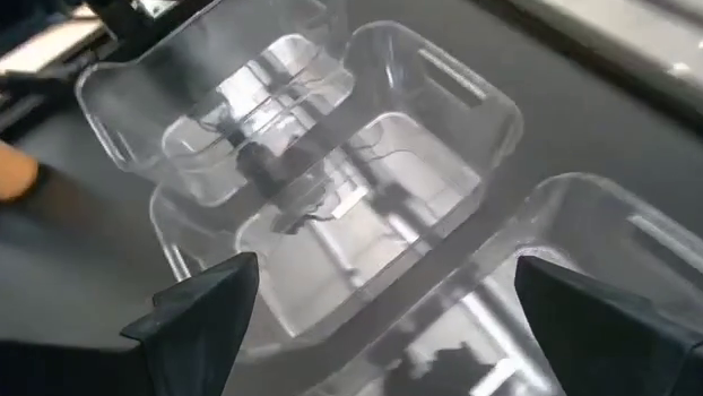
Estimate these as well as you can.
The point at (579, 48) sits 39 cm from the camera.
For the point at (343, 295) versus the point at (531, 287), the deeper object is the point at (343, 295).
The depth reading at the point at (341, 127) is 41 cm.
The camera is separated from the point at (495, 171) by 35 cm.
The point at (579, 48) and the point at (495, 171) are 17 cm apart.
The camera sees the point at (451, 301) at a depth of 31 cm.
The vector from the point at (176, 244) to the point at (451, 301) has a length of 23 cm.
